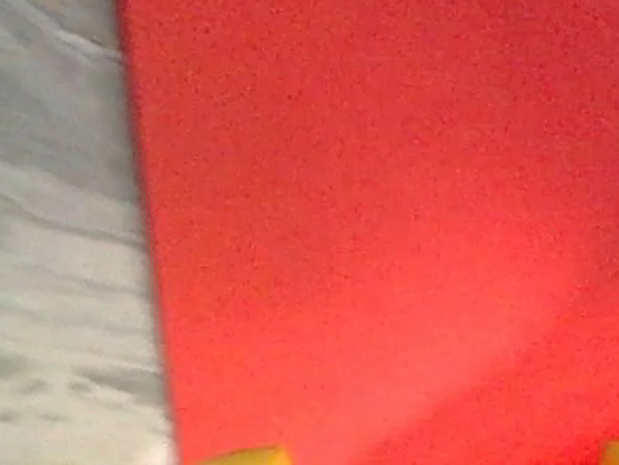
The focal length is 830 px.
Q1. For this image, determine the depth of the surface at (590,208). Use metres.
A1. 0.139 metres.

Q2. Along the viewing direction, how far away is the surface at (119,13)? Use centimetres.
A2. 9.4 centimetres.

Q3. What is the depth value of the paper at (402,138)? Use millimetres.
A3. 116 millimetres.

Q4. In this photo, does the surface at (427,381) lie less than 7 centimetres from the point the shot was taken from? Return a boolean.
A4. False

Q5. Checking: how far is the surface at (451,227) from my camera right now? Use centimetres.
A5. 12.3 centimetres.

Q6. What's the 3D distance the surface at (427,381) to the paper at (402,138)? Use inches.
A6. 1.5 inches.

